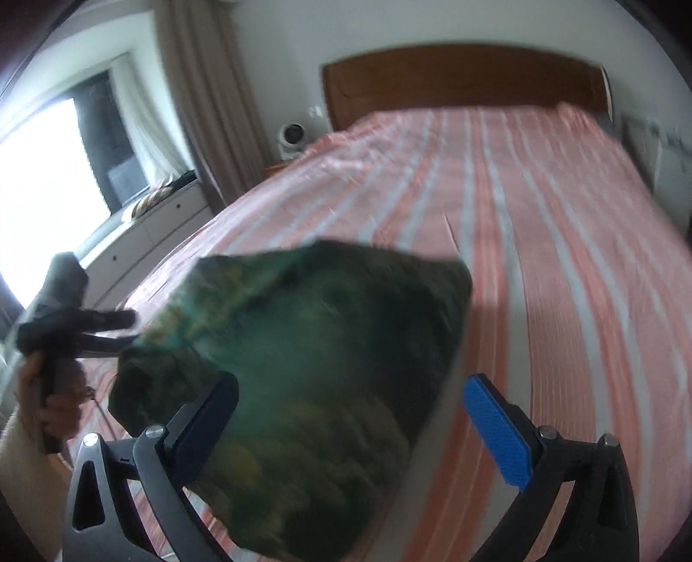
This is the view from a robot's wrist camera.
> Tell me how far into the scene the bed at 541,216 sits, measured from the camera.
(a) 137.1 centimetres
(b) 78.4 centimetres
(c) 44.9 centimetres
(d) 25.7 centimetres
c
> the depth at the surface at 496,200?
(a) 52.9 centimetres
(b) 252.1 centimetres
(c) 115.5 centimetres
a
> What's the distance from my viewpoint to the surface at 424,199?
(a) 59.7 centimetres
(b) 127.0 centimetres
a
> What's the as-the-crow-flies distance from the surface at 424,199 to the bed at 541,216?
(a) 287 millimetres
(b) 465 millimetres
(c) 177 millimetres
a
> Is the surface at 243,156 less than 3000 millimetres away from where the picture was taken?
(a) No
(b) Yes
b
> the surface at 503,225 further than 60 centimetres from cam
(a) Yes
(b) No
b
